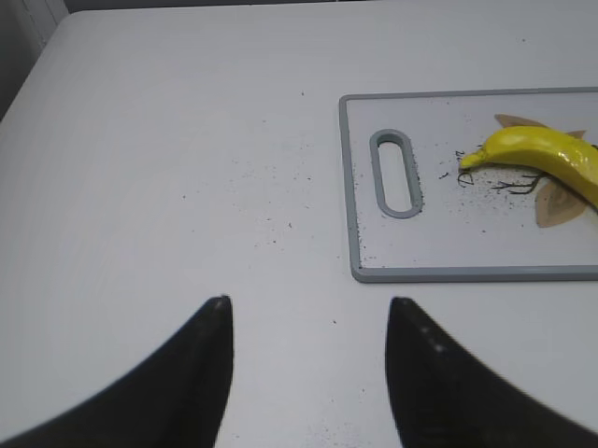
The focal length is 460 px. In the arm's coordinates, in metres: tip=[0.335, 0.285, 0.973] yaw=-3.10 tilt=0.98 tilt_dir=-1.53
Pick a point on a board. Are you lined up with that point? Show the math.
Board: at (348, 186)
Where the gripper would land, going straight down: below the image
Error right in the image ≈ 0.042 m
Error up in the image ≈ 0.227 m
Image right, in the arm's axes = (cos(yaw), sin(yaw)) = (cos(-3.10), sin(-3.10)) = (-0.999, -0.042)
Image up, in the arm's axes = (-sin(yaw), cos(yaw)) = (0.042, -0.999)
Move = error right · image right + error up · image up = 0.042 · (-0.999, -0.042) + 0.227 · (0.042, -0.999) = (-0.032, -0.229) m
Target = tip + move = (0.335, 0.285) + (-0.032, -0.229) = (0.303, 0.056) m
Distance to move = √((-0.032)² + (-0.229)²) = 0.231 m
Lined up (within 0.02 m)? 0.231 ≥ 0.02, so no
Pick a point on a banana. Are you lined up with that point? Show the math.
Banana: at (551, 160)
Where the gripper would land, going straight down: below the image
Error right in the image ≈ 0.217 m
Error up in the image ≈ 0.233 m
Image right, in the arm's axes = (cos(yaw), sin(yaw)) = (cos(-3.10), sin(-3.10)) = (-0.999, -0.042)
Image up, in the arm's axes = (-sin(yaw), cos(yaw)) = (0.042, -0.999)
Move = error right · image right + error up · image up = 0.217 · (-0.999, -0.042) + 0.233 · (0.042, -0.999) = (-0.207, -0.242) m
Target = tip + move = (0.335, 0.285) + (-0.207, -0.242) = (0.128, 0.043) m
Distance to move = √((-0.207)² + (-0.242)²) = 0.318 m
Lined up (within 0.02 m)? 0.318 ≥ 0.02, so no
